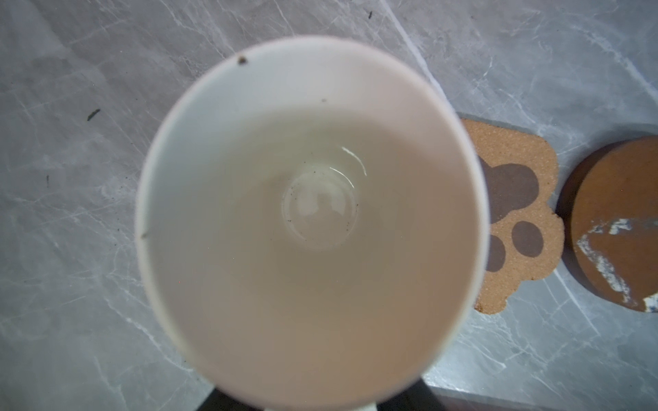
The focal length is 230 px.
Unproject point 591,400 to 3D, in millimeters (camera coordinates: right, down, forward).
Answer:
(193, 133, 166)

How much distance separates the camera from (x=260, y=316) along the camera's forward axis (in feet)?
0.252

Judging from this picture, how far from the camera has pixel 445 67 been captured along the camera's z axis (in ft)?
0.544

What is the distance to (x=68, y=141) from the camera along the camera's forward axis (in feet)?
0.576

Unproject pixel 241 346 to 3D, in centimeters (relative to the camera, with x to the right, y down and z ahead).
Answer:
(-2.2, 3.8, 6.4)

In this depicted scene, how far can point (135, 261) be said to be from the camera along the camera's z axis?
17.5 centimetres

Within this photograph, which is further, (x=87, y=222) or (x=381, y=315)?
(x=87, y=222)

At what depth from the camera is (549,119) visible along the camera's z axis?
0.164m

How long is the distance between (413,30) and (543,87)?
100 millimetres

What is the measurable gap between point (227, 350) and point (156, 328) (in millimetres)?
162

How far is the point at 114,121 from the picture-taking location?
0.572ft

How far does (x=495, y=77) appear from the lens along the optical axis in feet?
0.541

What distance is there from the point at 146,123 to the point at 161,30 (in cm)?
6.6

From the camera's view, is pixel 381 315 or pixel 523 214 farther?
pixel 523 214

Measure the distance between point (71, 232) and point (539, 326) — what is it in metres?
0.354

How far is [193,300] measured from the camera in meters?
0.062
